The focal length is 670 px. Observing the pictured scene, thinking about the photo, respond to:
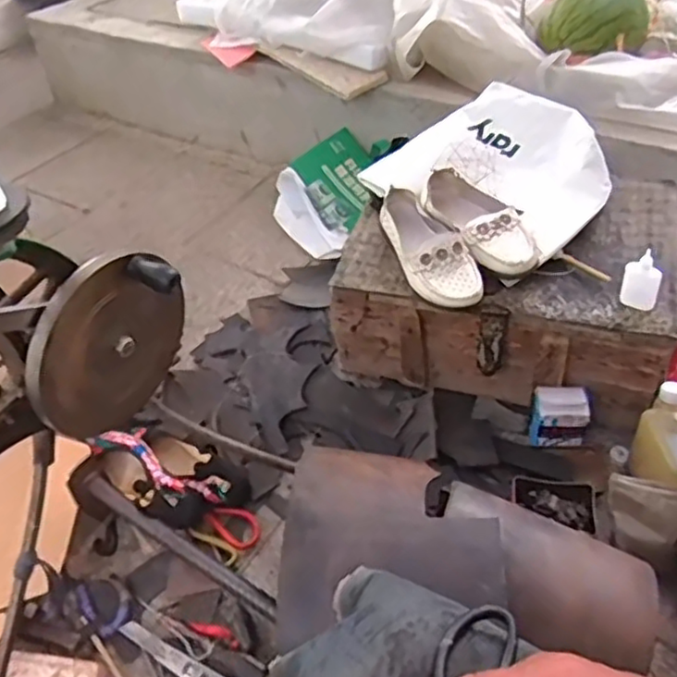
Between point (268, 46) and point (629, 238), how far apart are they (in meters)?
0.833

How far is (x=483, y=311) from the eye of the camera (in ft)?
2.891

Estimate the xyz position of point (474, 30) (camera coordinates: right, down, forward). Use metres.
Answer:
(0.224, -0.506, 1.051)

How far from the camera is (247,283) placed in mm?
1279

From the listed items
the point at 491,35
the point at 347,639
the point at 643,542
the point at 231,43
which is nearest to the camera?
the point at 347,639

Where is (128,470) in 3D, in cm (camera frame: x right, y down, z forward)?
(-30.2, 18.9, 100.1)

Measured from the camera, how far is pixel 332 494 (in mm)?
762

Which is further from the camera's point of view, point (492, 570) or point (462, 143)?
point (462, 143)

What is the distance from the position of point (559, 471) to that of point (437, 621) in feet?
1.700

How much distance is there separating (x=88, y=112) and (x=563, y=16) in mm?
1281

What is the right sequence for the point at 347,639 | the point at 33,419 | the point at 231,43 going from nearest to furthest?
1. the point at 347,639
2. the point at 33,419
3. the point at 231,43

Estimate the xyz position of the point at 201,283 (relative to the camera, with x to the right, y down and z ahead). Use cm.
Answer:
(-26.4, -10.8, 131.0)

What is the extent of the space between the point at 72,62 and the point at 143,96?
0.202 meters

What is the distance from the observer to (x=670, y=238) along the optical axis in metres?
0.870

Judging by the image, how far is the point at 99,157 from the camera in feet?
5.490

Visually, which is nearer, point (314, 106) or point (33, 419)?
point (33, 419)

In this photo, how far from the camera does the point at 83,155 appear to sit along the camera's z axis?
1.673 metres

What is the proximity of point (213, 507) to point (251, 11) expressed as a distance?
0.968m

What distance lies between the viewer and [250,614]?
85.6cm

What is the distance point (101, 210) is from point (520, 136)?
0.986m

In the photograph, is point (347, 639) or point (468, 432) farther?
point (468, 432)

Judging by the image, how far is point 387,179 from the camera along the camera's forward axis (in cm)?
102.6

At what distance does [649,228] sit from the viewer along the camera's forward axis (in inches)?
35.18
